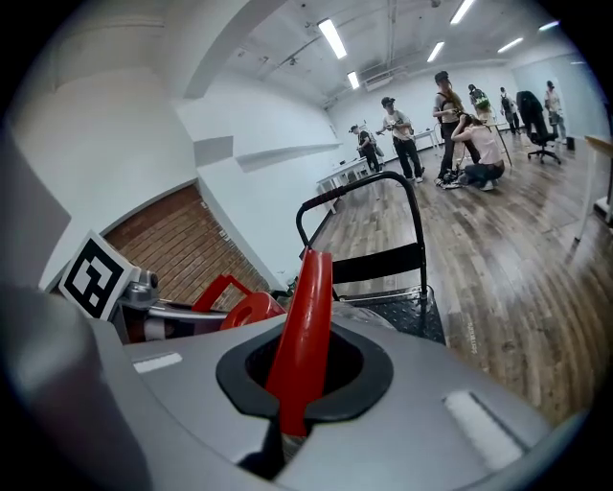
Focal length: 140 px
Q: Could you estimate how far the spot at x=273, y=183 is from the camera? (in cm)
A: 179.9 cm
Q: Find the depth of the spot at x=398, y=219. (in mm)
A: 1588 mm
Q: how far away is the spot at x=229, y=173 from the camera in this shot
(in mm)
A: 1118 mm
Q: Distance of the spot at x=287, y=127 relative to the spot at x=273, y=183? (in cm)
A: 139.4 cm
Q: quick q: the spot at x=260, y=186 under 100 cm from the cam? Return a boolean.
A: false
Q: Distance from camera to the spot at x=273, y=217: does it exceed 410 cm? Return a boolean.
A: false
